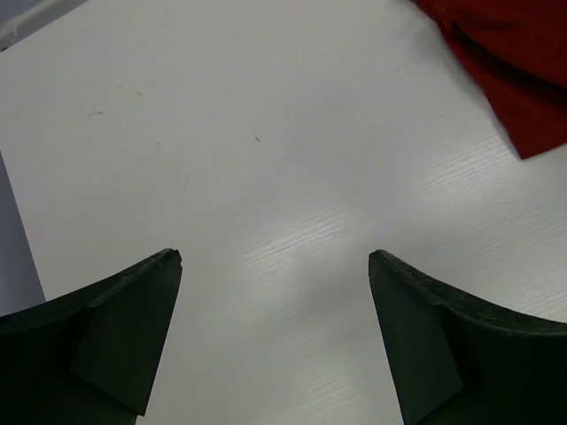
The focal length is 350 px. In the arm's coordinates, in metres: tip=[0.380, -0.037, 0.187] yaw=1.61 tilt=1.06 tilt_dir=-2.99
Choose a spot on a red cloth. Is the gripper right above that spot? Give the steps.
Red cloth: pixel (508, 42)
Where the gripper would land: (317, 264)
Error right in the picture ≈ 0.169 m
Error up in the picture ≈ 0.183 m
Picture right, in the arm's axes = (cos(yaw), sin(yaw)) = (cos(1.61), sin(1.61)) = (-0.039, 0.999)
Picture up, in the arm's axes = (-sin(yaw), cos(yaw)) = (-0.999, -0.039)
Move = error right * picture right + error up * picture up = 0.169 * (-0.039, 0.999) + 0.183 * (-0.999, -0.039) = (-0.189, 0.162) m
Target = tip + move = (0.380, -0.037) + (-0.189, 0.162) = (0.191, 0.125) m
Distance to move = sqrt((-0.189)^2 + 0.162^2) = 0.249 m
Lined up (within 0.02 m)? 0.249 >= 0.02, so no
